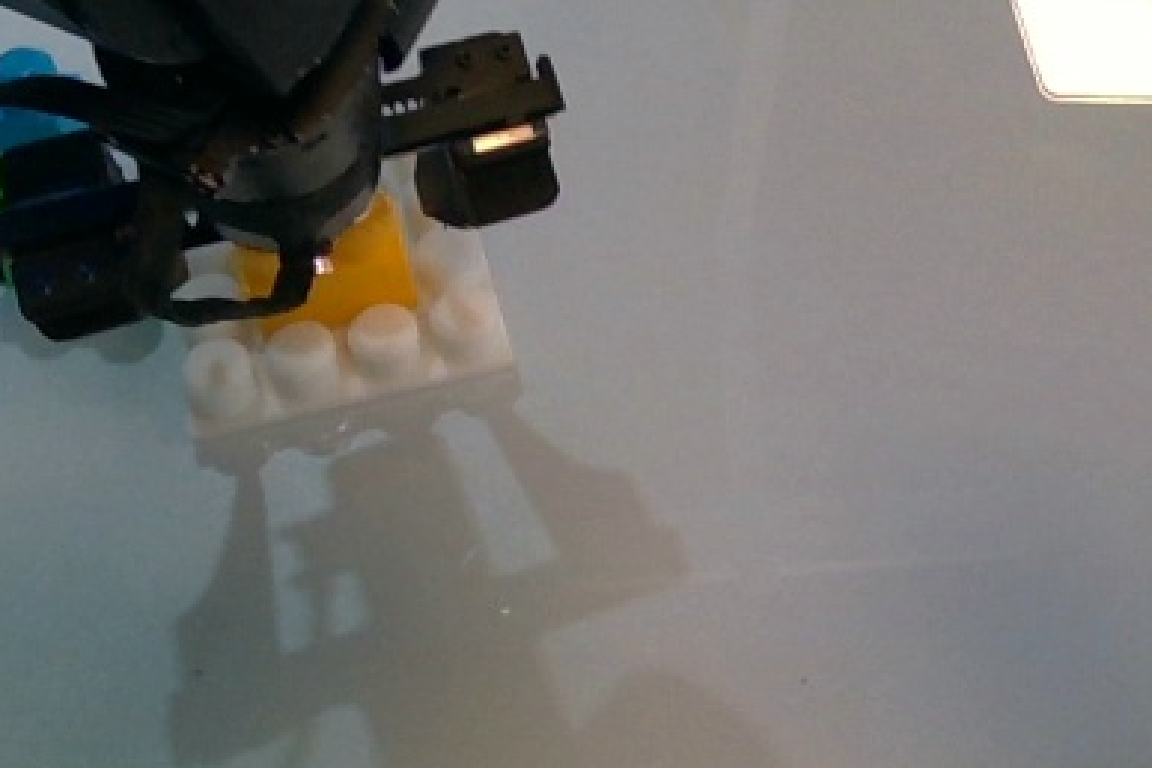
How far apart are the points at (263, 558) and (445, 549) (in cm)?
6.8
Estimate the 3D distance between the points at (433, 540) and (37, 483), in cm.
15.8
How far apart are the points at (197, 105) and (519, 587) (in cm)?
26.3
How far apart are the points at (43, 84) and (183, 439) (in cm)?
28.3
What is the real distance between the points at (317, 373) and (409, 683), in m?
0.121
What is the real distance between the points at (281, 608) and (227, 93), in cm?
26.5
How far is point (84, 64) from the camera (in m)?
0.215
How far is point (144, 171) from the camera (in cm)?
22.6
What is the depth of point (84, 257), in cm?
22.6
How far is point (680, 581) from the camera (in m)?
0.433
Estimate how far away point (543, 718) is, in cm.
41.7
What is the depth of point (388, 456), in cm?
44.6
